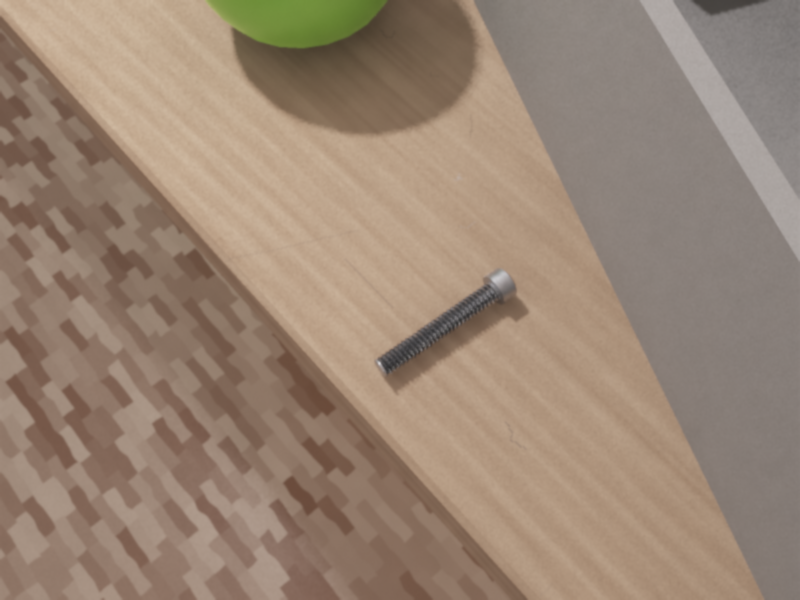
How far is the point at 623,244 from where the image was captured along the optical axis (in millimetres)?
193

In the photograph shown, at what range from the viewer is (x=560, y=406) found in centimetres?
19.4

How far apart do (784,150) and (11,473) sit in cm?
92.3

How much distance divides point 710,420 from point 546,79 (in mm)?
104

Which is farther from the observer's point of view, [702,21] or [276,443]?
[276,443]

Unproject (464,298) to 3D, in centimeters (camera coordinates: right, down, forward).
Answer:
(1.8, 0.0, 20.7)

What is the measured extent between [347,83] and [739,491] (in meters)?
0.165

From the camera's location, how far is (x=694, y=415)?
0.182m

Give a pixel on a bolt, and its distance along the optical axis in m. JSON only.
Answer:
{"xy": [449, 320], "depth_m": 0.197}

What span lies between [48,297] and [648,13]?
38.72 inches

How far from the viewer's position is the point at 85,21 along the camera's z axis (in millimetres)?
250

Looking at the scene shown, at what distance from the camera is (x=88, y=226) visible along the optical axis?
1.025 m

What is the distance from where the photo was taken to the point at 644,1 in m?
0.152

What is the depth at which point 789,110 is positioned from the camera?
9.00 inches

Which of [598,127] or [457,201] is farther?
[457,201]

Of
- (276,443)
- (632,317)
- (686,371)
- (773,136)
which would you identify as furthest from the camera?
(276,443)

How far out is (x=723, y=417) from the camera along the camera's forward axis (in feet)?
0.551

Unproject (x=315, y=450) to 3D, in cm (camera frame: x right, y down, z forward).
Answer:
(-10.4, 18.4, 89.4)
